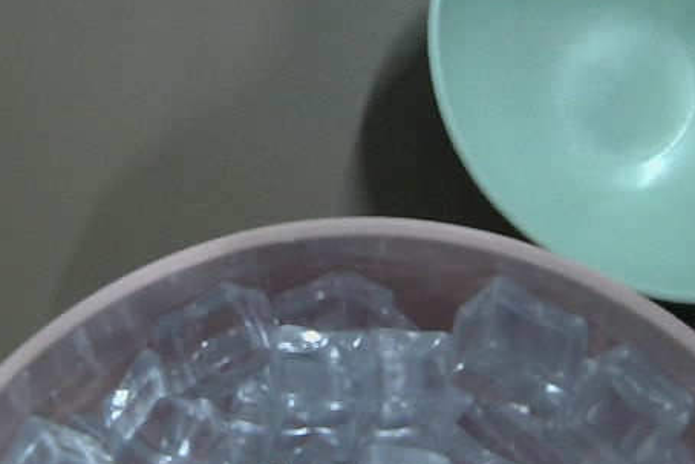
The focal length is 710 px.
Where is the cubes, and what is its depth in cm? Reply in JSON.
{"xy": [336, 426], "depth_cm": 16.3}
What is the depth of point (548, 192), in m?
0.220
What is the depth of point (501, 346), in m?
0.157
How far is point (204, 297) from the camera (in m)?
0.161
